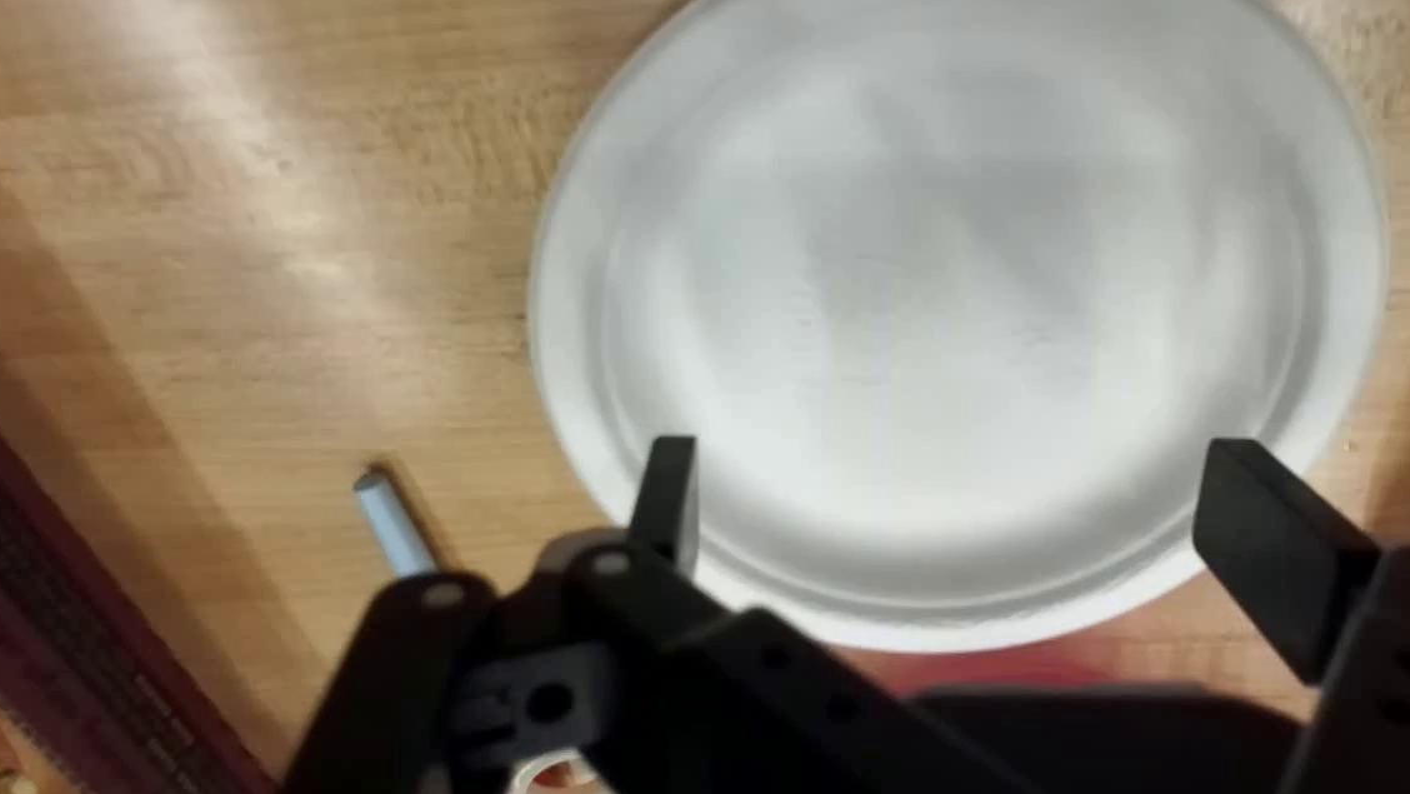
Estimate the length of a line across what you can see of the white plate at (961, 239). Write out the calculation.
True size ≈ 15.7 cm
Opposite edges: (531, 285), (1384, 285)
Apparent size = 1384 - 531 = 853 px
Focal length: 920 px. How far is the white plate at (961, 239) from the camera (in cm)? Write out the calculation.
Depth = focal length · true size / apparent size = 920 · 15.7 / 853 = 16.9 cm
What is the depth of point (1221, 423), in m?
0.193
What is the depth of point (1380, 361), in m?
0.187
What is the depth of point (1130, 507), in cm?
20.5
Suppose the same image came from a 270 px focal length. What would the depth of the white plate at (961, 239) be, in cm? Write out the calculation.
Depth = focal length · true size / apparent size = 270 · 15.7 / 853 = 5.0 cm
